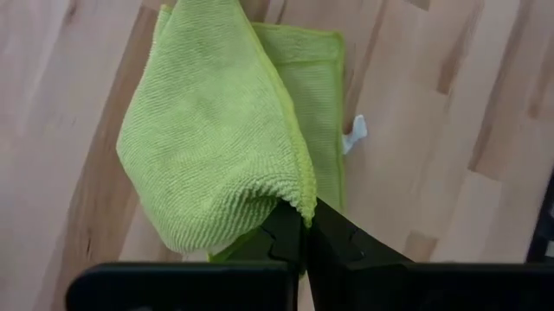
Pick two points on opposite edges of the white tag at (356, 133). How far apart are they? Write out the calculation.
Real size ≈ 3.4 cm
Edge pixels: (343, 153), (365, 120)
Size in pixels = √((365 − 343)² + (153 − 120)²) = 40 px
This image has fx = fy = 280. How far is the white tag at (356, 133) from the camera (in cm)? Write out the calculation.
Depth = focal length × real size / size in pixels = 280 × 3.4 / 40 = 23.8 cm
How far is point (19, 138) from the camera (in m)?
0.19
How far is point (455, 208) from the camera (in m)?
0.26
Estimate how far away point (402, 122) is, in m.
0.25
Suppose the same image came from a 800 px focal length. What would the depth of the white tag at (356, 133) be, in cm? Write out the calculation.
Depth = focal length × real size / size in pixels = 800 × 3.4 / 40 = 68.0 cm
